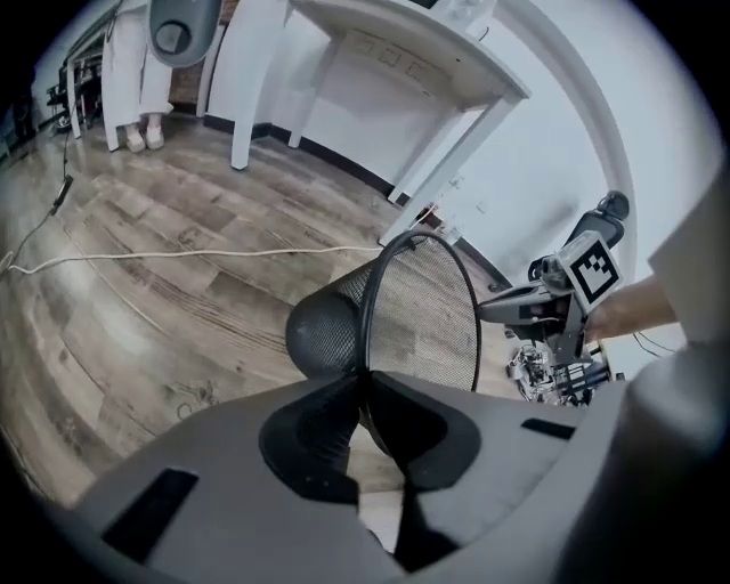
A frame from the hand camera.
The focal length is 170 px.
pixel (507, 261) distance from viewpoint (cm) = 124.0
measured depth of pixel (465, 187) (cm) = 91.5
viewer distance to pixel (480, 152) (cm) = 72.6
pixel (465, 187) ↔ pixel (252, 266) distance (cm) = 123.4
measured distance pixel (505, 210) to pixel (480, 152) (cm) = 44.9
